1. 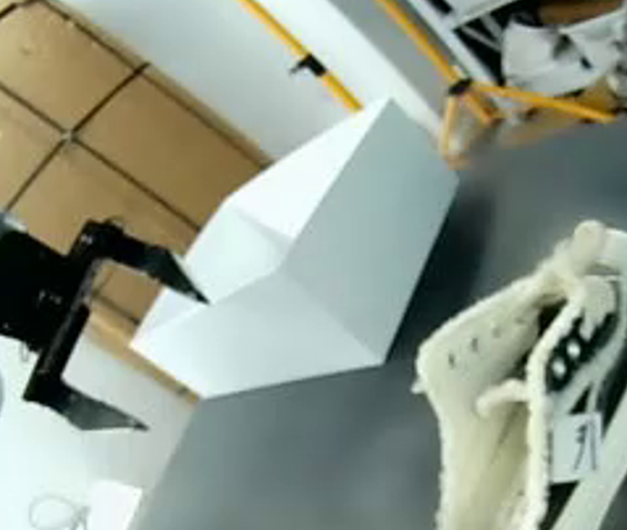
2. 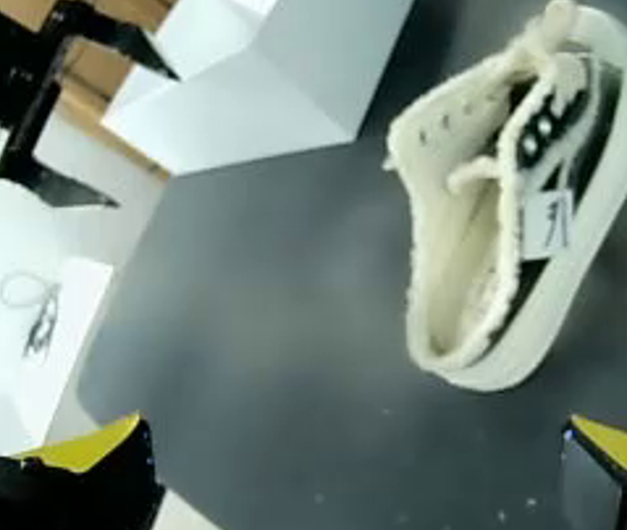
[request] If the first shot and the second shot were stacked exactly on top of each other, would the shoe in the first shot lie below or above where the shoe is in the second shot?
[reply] below
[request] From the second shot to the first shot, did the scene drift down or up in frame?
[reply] down
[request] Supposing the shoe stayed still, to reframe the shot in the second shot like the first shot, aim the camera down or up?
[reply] up
